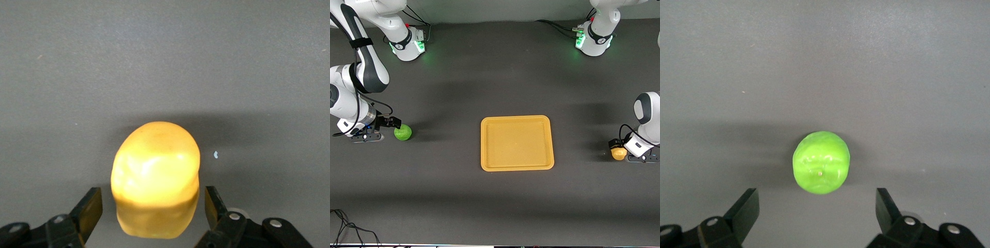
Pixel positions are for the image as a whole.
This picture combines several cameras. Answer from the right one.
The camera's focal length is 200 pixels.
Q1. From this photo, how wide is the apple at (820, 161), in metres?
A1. 0.071 metres, roughly.

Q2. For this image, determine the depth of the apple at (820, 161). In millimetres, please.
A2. Maybe 236 millimetres.

